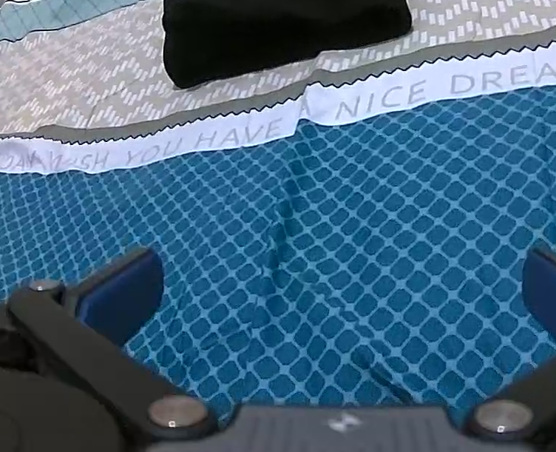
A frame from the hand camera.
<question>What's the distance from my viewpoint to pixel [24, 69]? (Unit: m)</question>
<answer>Pixel [24, 69] sits about 0.629 meters away.</answer>
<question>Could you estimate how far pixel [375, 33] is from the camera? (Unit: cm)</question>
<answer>The camera is 37.0 centimeters from pixel [375, 33].</answer>
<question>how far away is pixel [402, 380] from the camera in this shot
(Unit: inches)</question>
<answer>Roughly 8.4 inches from the viewpoint.</answer>
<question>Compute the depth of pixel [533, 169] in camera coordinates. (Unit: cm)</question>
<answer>24.4 centimeters, roughly.</answer>
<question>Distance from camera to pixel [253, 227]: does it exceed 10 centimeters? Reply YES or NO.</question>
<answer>YES</answer>
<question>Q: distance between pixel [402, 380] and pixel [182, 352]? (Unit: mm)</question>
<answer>109 millimeters</answer>
